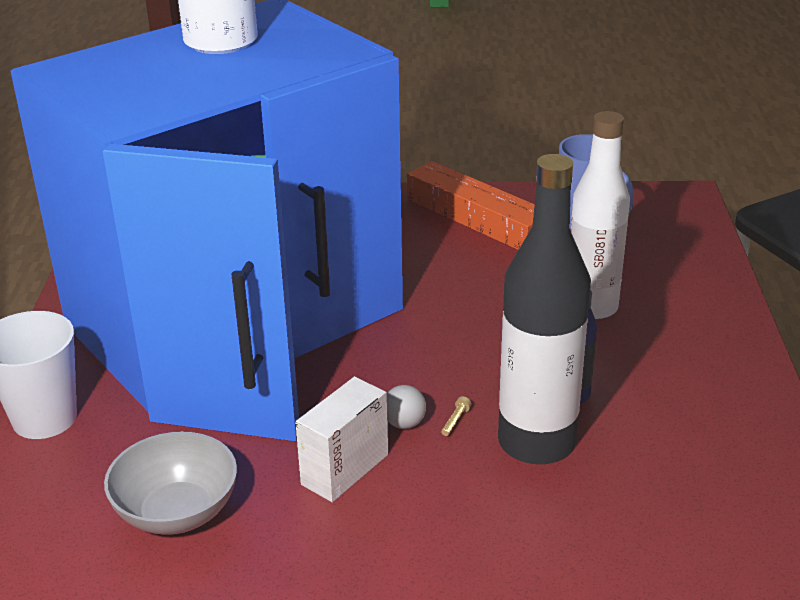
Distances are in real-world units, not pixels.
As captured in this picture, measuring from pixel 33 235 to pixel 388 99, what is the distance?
2.017m

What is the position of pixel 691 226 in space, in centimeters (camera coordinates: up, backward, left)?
(9.2, -147.3, -36.4)

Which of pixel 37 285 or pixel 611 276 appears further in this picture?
pixel 37 285

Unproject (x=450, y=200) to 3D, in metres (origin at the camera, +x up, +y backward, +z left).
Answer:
(0.125, -1.481, -0.063)

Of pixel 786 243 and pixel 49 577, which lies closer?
pixel 49 577

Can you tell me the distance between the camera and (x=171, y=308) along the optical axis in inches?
42.71

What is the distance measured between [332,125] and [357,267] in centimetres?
17.4

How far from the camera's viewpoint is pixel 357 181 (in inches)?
47.17

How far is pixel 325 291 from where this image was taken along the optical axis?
46.82 inches

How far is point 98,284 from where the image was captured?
116.9 centimetres

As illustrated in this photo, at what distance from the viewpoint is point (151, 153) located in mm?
997

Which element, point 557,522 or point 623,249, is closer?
point 557,522

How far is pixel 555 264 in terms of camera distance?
1005 millimetres

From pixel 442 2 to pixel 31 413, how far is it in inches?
132.28

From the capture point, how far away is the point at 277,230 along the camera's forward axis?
1.010 metres

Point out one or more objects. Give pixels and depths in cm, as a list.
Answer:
- bottle (544, 327): 102.7 cm
- ball (405, 406): 113.5 cm

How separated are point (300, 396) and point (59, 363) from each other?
0.242 metres

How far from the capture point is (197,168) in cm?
99.3
